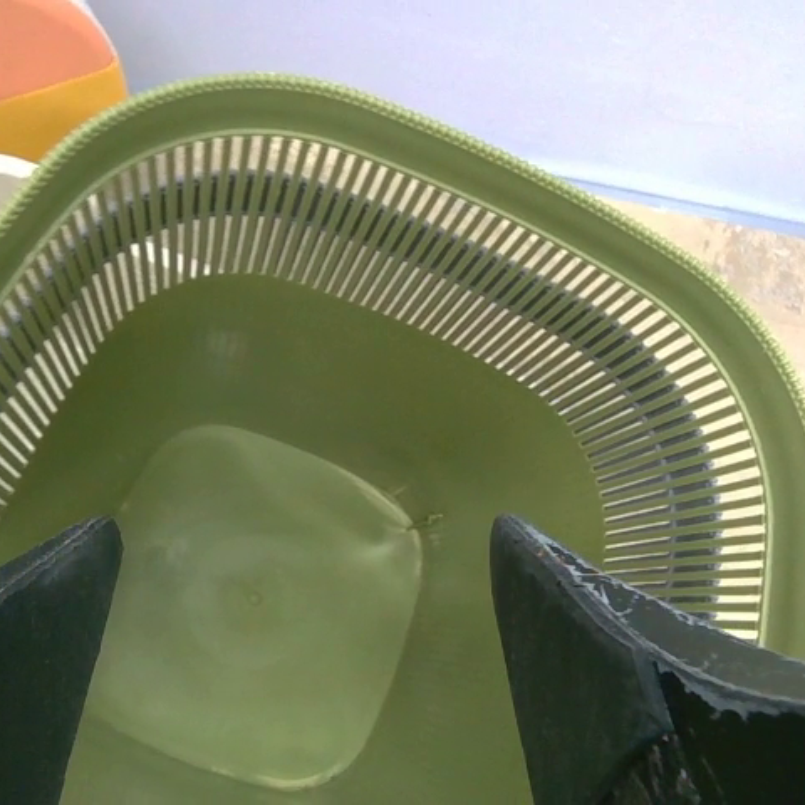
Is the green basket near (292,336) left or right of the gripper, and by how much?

Left: 1.7 centimetres

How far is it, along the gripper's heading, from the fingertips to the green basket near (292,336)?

Roughly 17.5 centimetres

